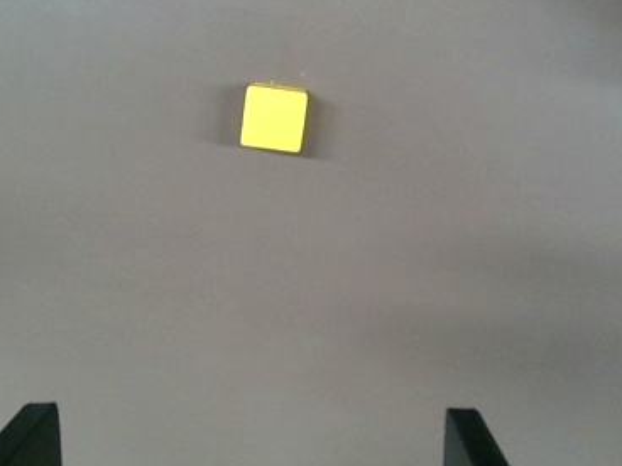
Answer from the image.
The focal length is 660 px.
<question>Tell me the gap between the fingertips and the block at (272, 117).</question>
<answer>38.7 cm</answer>
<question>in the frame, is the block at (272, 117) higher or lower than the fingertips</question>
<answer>higher</answer>
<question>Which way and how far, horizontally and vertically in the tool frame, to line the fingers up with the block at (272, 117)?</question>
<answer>left: 0.9 cm and up: 7.3 cm</answer>
